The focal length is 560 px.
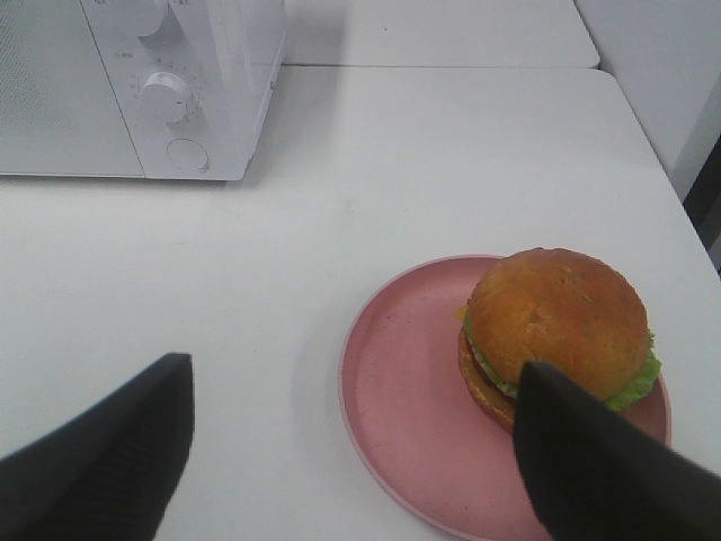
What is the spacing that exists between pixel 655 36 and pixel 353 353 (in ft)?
1.554

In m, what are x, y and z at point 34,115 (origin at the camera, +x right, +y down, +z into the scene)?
(-0.279, -0.115, 0.487)

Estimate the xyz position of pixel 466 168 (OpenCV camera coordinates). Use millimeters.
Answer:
(105, -81, 560)

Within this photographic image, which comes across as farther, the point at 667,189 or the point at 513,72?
the point at 513,72

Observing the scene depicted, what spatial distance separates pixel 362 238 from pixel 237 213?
12.1 cm

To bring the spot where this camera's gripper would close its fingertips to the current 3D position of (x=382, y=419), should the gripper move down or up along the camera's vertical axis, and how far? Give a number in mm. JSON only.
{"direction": "down", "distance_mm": 80}

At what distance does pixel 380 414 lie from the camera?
1.215 feet

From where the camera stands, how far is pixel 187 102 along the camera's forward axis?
458 millimetres

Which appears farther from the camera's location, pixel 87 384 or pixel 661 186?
pixel 661 186

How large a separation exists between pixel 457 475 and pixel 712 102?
39.8 centimetres

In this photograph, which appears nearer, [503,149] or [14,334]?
[14,334]

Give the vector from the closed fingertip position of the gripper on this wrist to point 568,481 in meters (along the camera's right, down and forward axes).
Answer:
(0.035, 0.008, -0.024)

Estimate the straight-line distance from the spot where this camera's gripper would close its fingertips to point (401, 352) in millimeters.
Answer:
288

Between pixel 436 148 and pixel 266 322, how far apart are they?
268 millimetres

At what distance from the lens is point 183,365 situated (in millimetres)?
106

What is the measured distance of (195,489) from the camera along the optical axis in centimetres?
34.6

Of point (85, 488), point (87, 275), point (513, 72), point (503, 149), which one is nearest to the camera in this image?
point (85, 488)

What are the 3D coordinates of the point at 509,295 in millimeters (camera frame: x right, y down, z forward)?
(85, 26, 322)

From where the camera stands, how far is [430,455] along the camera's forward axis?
0.351 metres

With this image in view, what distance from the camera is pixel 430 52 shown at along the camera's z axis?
72.4 centimetres

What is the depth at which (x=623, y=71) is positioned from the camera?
0.664 meters

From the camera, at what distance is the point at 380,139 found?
1.958 feet

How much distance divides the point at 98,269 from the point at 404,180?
0.285 metres

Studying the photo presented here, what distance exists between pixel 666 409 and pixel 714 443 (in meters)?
0.045

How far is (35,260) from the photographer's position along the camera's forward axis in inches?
19.01

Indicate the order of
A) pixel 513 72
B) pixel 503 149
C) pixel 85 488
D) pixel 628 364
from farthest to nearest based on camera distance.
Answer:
pixel 513 72
pixel 503 149
pixel 628 364
pixel 85 488

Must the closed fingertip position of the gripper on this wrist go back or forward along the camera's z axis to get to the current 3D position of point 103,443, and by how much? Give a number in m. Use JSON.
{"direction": "back", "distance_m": 0.042}
